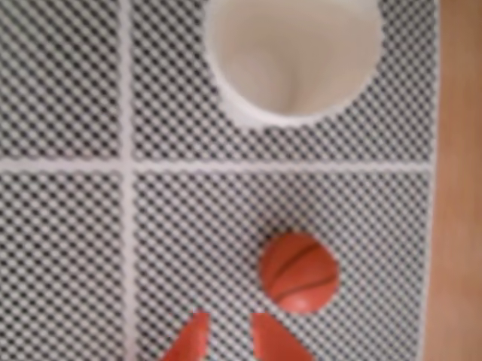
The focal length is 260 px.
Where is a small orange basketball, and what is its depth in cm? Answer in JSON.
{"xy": [299, 271], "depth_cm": 18.7}
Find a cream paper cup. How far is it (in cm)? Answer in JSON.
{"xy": [294, 56], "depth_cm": 15.6}
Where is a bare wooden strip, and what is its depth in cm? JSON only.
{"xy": [459, 181], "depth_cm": 26.1}
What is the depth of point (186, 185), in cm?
21.9
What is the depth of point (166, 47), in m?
0.21
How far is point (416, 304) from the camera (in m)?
0.27
